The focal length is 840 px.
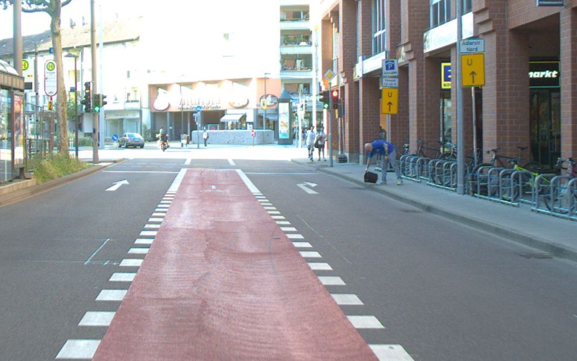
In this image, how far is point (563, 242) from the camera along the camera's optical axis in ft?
39.0

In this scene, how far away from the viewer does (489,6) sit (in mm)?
19879

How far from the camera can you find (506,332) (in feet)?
22.4

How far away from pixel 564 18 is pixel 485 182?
12.4ft

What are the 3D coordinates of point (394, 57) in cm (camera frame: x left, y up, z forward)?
(-403, 446, 3228)

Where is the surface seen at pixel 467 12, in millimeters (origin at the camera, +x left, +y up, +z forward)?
(-4970, 4473, 23652)

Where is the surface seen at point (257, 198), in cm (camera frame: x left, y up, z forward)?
(73, -41, 1965)

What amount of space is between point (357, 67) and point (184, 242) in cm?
2643

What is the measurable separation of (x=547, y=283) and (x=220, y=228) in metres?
5.86

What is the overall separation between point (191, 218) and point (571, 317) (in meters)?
8.58

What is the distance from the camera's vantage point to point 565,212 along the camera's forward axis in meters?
15.0

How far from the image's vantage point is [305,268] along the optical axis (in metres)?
9.87

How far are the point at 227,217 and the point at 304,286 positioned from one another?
7039 millimetres

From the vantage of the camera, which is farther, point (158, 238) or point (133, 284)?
point (158, 238)

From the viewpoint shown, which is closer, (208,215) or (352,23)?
(208,215)

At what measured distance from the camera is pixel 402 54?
30314 millimetres

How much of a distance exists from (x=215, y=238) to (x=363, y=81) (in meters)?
25.5

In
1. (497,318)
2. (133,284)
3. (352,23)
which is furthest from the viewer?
(352,23)

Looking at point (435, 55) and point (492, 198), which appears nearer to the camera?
point (492, 198)

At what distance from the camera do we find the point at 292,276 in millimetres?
9106

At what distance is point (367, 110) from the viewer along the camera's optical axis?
1454 inches

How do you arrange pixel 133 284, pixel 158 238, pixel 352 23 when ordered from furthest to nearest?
pixel 352 23, pixel 158 238, pixel 133 284

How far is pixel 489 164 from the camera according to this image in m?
19.6
